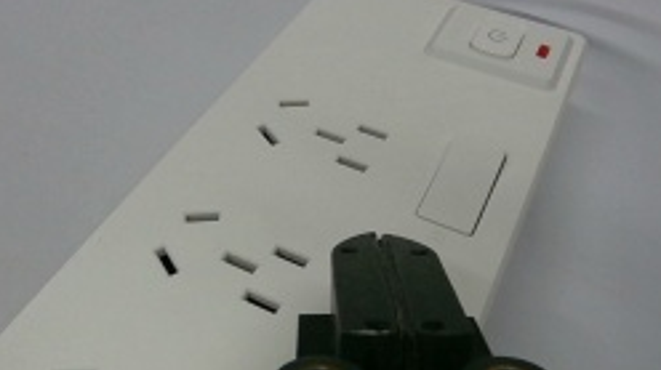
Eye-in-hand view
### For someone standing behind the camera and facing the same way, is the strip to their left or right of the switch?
Left.

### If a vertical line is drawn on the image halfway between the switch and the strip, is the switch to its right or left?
Right.

